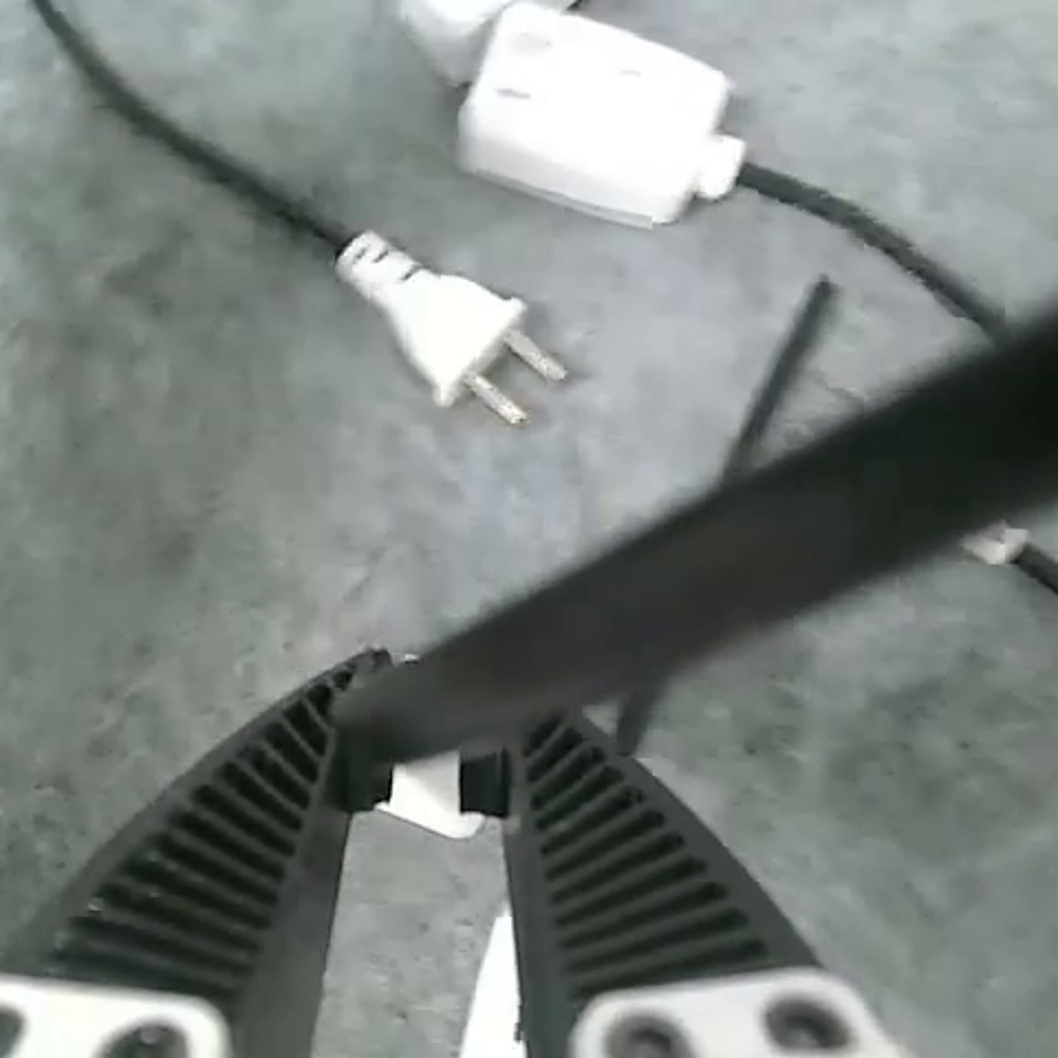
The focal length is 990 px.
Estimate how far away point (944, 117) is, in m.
0.222
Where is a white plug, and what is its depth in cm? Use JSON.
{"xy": [587, 115], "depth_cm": 20.2}
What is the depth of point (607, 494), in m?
0.210
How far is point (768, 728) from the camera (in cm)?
20.1
